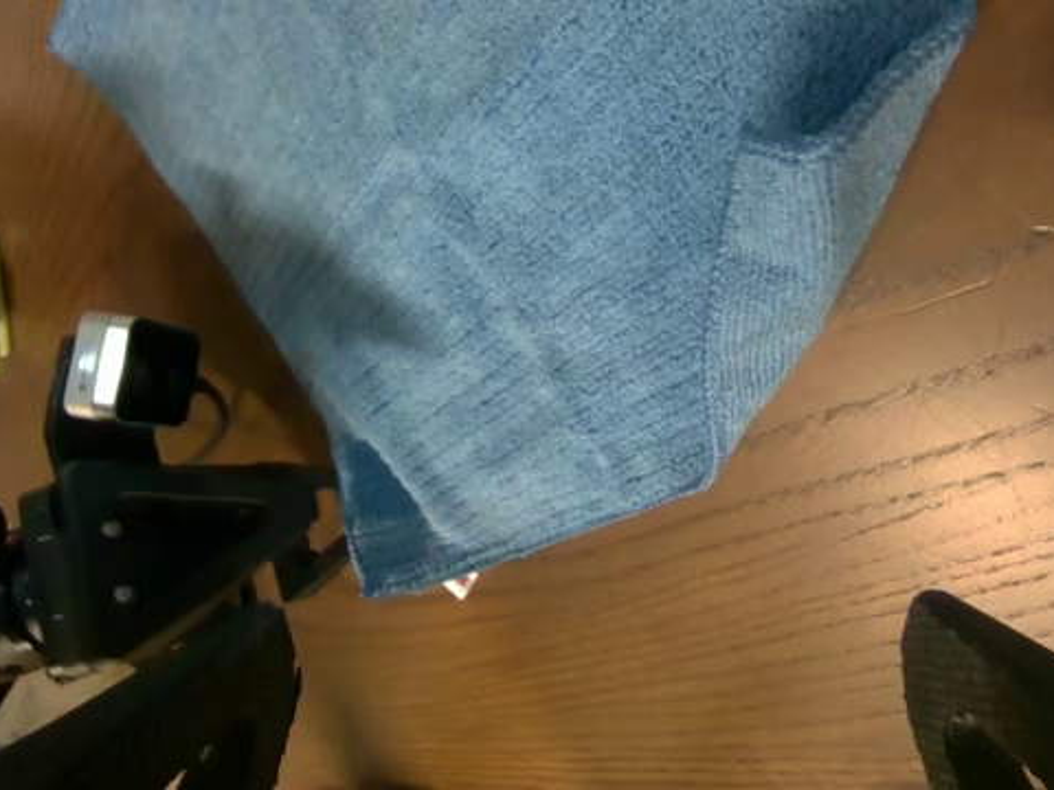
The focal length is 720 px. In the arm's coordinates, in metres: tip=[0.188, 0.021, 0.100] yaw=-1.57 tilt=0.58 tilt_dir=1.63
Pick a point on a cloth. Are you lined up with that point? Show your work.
Cloth: pixel (534, 198)
Going straight down, the gripper lands at: (836, 362)
Error right in the picture: about -0.093 m
Error up in the picture: about 0.031 m
Picture right, in the arm's axes = (cos(yaw), sin(yaw)) = (cos(-1.57), sin(-1.57)) = (0.001, -1.000)
Picture up, in the arm's axes = (-sin(yaw), cos(yaw)) = (1.000, 0.001)
Move = error right * picture right + error up * picture up = -0.093 * (0.001, -1.000) + 0.031 * (1.000, 0.001) = (0.031, 0.093) m
Target = tip + move = (0.188, 0.021) + (0.031, 0.093) = (0.219, 0.114) m
Length of the move = sqrt(0.031^2 + 0.093^2) = 0.098 m
Lined up (within 0.02 m)? 0.098 >= 0.02, so no
